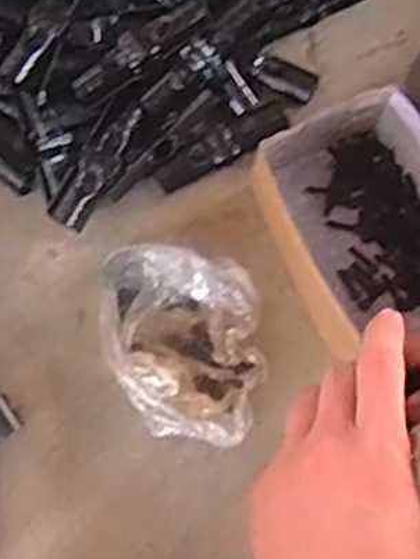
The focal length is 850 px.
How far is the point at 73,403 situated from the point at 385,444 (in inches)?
15.45

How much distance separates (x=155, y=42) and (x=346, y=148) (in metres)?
0.20

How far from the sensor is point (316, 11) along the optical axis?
0.81 m

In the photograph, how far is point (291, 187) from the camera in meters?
0.79

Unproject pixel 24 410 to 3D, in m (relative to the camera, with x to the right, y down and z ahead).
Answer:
(-0.159, 0.113, 0.725)

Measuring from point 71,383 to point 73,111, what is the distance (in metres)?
0.26

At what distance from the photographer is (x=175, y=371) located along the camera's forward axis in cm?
71.6

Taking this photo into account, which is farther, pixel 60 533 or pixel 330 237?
pixel 330 237

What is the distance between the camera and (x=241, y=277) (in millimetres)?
740

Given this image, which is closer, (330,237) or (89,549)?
(89,549)

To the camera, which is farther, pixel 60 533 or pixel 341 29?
pixel 341 29

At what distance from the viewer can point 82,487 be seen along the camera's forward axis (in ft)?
2.33

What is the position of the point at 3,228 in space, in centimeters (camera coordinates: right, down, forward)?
(-18.6, -4.5, 76.1)

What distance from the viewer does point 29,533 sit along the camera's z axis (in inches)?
27.47

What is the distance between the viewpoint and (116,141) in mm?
755

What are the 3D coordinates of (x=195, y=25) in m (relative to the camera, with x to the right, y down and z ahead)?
(-0.013, -0.224, 0.754)

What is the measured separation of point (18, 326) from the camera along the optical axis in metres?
0.75

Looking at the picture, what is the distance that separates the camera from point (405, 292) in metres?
0.75

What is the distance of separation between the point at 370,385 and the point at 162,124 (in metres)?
0.42

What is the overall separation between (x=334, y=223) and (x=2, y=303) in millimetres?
305

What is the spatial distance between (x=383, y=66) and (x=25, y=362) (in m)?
0.44
